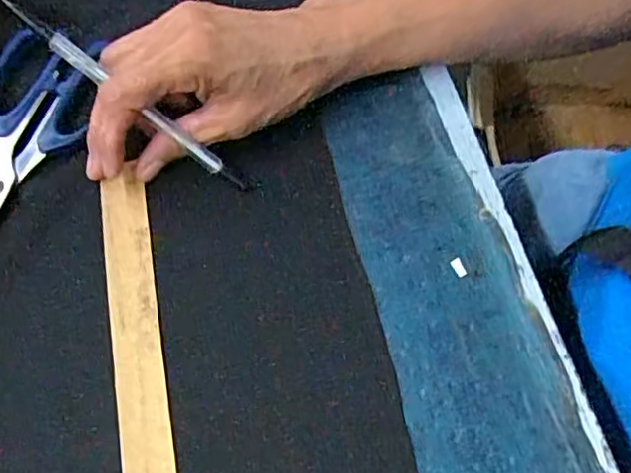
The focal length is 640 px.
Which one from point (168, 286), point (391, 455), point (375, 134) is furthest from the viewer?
point (375, 134)

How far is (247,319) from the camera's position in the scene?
12.60 inches

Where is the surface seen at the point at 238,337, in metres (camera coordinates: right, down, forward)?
(-0.038, 0.051, 0.316)

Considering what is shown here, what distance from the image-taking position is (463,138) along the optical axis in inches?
14.21

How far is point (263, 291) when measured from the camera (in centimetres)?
32.7

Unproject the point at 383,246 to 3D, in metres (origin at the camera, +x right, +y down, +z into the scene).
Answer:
(0.034, 0.006, 0.336)

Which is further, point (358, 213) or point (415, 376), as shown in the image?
point (358, 213)

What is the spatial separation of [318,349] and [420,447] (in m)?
0.065

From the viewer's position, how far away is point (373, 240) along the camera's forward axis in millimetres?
338

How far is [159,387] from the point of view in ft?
0.969

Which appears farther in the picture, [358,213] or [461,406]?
[358,213]

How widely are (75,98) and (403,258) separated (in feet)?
0.647

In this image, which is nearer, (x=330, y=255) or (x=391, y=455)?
(x=391, y=455)

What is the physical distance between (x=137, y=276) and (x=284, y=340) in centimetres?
8.2

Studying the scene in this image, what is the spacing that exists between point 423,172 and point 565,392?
12.9 centimetres

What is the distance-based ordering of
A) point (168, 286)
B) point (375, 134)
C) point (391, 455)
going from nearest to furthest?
point (391, 455)
point (168, 286)
point (375, 134)

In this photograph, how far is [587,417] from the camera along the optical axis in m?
0.300

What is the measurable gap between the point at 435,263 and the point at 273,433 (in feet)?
0.385

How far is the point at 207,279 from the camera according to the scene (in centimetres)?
32.7

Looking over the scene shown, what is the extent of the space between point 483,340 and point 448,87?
0.481 ft

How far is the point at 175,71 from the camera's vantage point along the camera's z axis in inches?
11.76

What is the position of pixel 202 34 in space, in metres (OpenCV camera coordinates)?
(-0.053, -0.094, 0.302)

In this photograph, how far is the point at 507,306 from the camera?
1.044 ft
